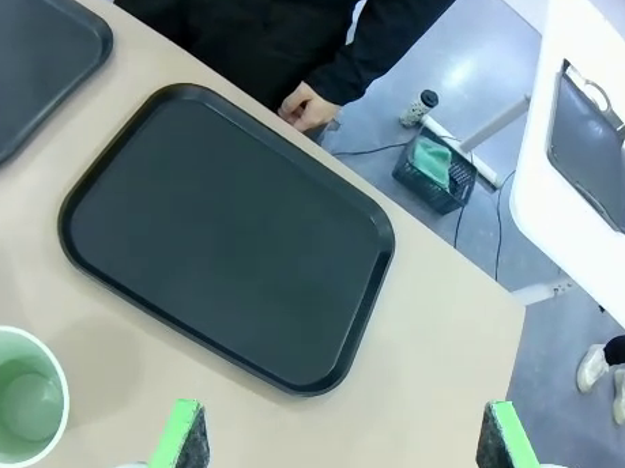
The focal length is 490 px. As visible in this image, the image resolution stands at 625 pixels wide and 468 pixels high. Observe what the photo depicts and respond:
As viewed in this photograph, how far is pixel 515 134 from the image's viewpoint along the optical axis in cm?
230.7

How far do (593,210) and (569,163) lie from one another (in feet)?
0.358

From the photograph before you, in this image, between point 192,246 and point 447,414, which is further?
point 447,414

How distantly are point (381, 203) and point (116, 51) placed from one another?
0.391 metres

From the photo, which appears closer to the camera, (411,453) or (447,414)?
(411,453)

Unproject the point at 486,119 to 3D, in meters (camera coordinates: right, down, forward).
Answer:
(0.833, -0.568, 2.232)

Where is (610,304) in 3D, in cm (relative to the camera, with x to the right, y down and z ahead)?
(57.4, 12.8, 81.8)

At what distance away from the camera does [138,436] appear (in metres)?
0.413

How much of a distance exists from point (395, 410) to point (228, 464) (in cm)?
20.6

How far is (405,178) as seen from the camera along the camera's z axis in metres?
1.815

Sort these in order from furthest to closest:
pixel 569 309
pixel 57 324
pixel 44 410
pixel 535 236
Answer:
pixel 569 309 > pixel 535 236 > pixel 57 324 > pixel 44 410

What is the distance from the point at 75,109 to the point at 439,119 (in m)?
1.809

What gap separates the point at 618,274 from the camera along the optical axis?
2.830 ft

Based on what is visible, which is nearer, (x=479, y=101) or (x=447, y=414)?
(x=447, y=414)

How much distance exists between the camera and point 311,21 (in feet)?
2.123

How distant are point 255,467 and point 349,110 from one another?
5.224ft

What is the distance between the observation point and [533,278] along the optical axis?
1.982m

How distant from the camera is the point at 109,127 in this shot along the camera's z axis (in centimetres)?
51.1

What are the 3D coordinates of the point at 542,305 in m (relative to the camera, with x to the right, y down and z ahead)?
(1.027, 0.311, 2.012)

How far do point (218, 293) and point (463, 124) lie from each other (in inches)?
74.70

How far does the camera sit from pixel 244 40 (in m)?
0.675

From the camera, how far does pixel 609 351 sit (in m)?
2.022

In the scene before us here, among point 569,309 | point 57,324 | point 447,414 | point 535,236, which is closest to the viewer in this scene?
point 57,324
